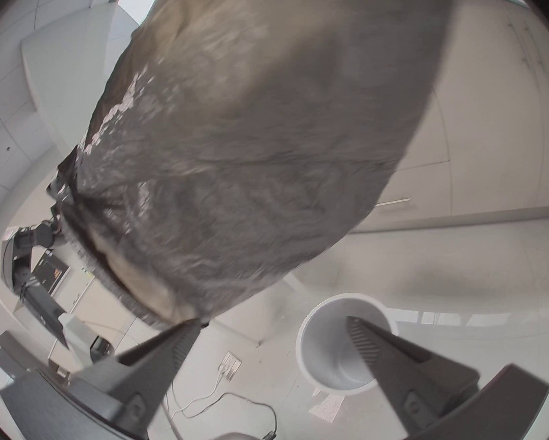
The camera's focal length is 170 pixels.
Could you estimate how much farther the spot at (277, 316) is from the camera than the spot at (253, 371) in millimetres?
About 173 millimeters further away.
quick q: the spot at (410, 200) under 300 millimeters from the cam?
No
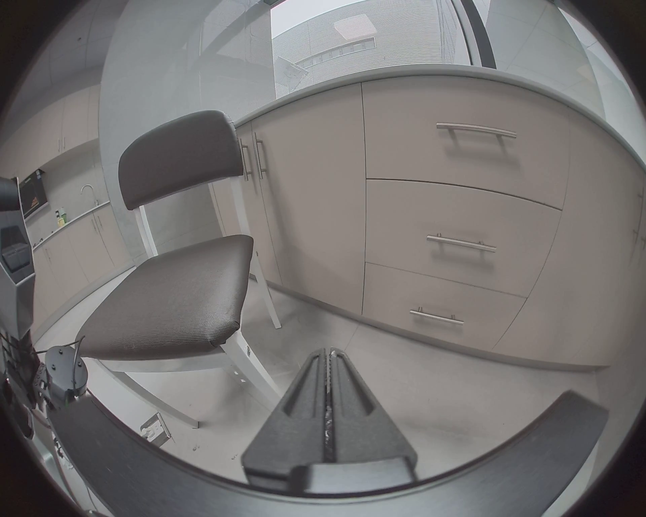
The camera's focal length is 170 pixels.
Could you estimate how much farther the spot at (267, 114) is from the camera than the spot at (347, 146) in millimetres?
About 56 millimeters further away.
quick q: the spot at (366, 277) under 300 millimeters from the cam?
No
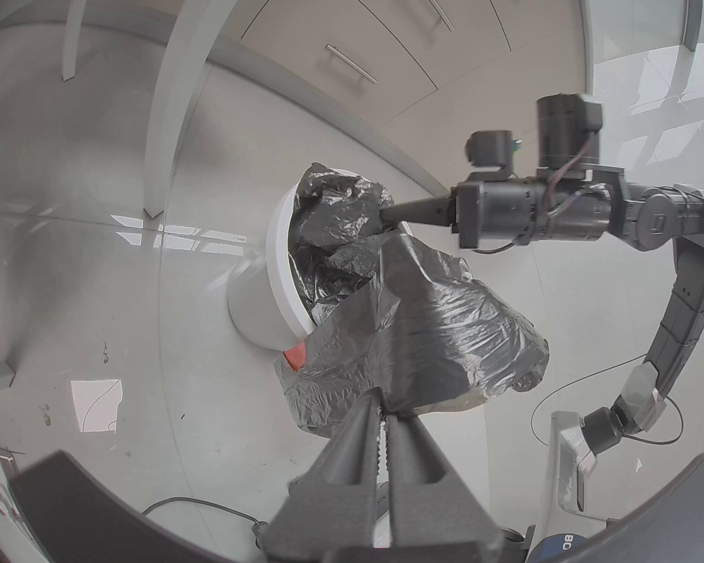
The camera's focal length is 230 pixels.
Could you estimate how much farther the spot at (512, 289) is from the camera than the spot at (554, 140) in millimetres?
About 856 millimeters further away.
quick q: the spot at (517, 411) under 680 millimeters from the cam?
No
